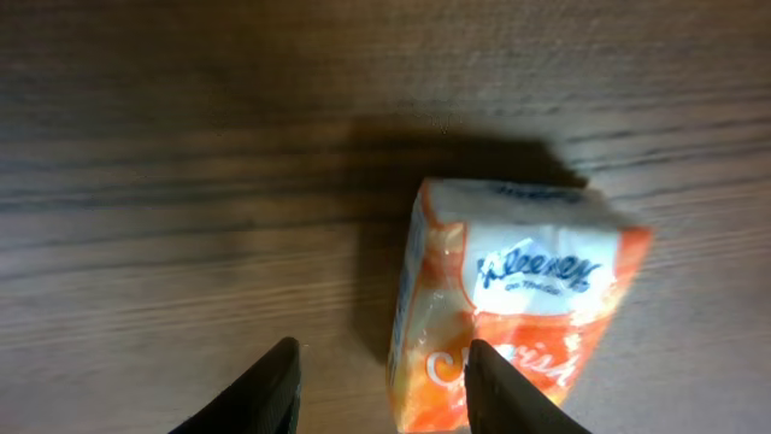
Prompt: State the lateral offset of the cream plastic snack bag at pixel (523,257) with respect to the gripper tips. Round it. Write numbers in words.
Response: right: three centimetres

